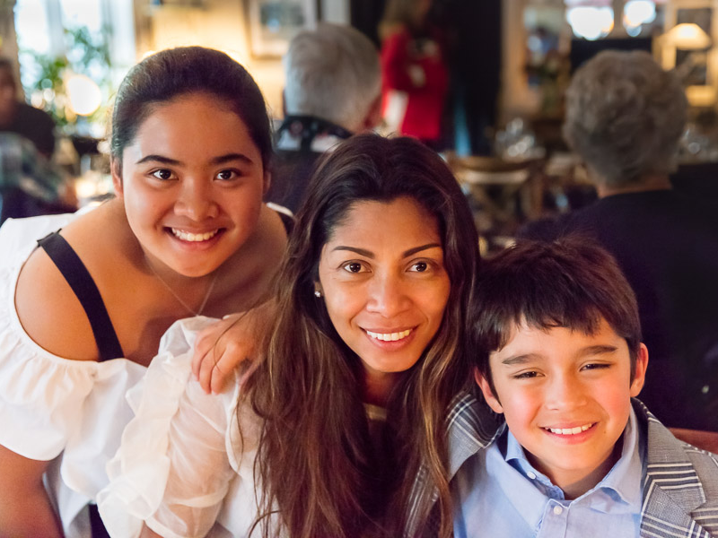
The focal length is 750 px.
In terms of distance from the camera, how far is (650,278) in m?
1.65

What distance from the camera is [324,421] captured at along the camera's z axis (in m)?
1.29

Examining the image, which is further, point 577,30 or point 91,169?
point 577,30

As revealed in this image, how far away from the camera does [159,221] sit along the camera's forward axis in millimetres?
1344

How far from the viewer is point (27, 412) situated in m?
1.33

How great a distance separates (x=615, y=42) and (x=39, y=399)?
232 inches

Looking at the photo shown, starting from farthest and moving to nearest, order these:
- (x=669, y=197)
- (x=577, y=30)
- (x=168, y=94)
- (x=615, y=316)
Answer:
(x=577, y=30) > (x=669, y=197) > (x=168, y=94) > (x=615, y=316)

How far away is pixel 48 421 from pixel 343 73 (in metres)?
1.46

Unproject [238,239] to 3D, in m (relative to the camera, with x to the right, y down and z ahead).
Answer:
(-0.22, -0.05, 1.40)

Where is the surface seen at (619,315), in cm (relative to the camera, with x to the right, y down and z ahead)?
(39, 7, 112)

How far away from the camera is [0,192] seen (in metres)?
2.84

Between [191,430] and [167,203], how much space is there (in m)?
0.40

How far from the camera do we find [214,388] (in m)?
1.27

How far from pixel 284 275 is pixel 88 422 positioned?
48 centimetres

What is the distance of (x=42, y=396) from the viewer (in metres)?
1.32

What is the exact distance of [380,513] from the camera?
129 centimetres

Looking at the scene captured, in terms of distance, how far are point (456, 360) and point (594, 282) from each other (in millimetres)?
265

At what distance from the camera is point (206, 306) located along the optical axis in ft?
5.13

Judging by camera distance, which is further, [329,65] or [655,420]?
[329,65]

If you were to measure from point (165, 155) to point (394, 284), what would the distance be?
0.47m

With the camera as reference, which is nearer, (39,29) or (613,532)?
(613,532)

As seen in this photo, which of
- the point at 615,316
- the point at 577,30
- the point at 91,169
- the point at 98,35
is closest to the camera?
the point at 615,316

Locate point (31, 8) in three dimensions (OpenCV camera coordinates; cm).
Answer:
(-264, -210, 612)
